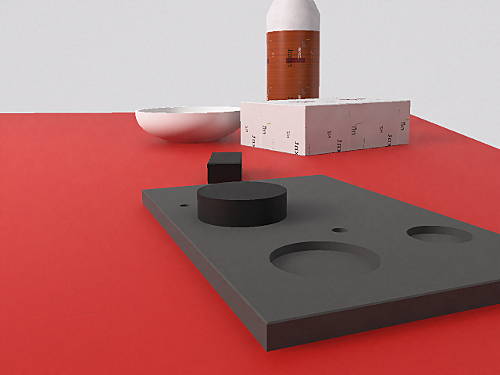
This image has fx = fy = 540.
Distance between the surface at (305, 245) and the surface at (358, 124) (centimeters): 34.9
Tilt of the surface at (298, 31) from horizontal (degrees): 89
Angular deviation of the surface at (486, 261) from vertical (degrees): 90
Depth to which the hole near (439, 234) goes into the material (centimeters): 0.4
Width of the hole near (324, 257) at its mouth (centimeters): 4.2
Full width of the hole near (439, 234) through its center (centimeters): 2.7
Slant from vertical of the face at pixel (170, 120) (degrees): 11
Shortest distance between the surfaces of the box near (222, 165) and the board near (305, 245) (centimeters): 2.6
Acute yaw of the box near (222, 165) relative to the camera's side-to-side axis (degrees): 90
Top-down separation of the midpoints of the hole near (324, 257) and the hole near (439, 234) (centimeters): 6.0
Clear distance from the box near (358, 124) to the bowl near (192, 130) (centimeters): 1.1
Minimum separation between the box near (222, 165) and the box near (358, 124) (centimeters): 9.9
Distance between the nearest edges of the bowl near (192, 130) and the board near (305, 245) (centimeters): 24.4
